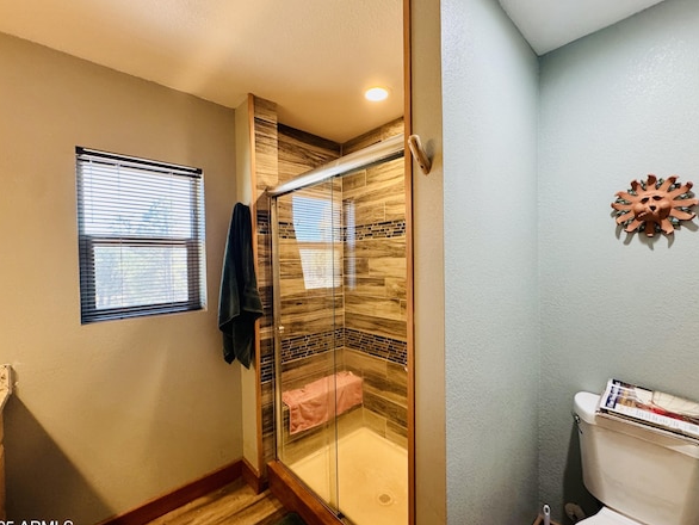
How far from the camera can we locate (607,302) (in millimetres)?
1262

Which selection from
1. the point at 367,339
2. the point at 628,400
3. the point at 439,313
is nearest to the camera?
the point at 439,313

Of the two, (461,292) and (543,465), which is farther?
(543,465)

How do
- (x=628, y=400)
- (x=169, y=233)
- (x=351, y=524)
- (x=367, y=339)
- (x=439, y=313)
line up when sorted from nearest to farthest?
(x=439, y=313), (x=628, y=400), (x=351, y=524), (x=169, y=233), (x=367, y=339)

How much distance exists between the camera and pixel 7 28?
130 centimetres

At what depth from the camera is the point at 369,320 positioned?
2.13 m

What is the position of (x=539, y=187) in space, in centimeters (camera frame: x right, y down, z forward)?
(93, -36, 145)

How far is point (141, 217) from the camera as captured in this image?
167 centimetres

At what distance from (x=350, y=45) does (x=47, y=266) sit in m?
1.69

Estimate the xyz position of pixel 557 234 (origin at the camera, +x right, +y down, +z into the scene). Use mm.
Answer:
(987, -132, 1395)

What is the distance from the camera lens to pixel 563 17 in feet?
3.99

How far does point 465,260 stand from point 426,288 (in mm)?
164

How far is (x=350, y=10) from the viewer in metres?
1.20

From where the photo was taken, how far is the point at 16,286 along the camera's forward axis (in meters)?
1.34

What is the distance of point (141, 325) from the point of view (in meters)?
1.63

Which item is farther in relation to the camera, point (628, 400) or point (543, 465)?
point (543, 465)

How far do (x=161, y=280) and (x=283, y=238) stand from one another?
71 centimetres

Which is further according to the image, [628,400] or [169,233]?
[169,233]

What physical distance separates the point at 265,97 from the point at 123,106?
0.72 meters

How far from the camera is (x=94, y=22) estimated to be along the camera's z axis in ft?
4.14

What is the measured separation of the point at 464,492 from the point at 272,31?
1905mm

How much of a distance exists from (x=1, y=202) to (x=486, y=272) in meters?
1.98

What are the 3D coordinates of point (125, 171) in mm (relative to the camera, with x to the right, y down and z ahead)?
(-1163, -475, 1623)
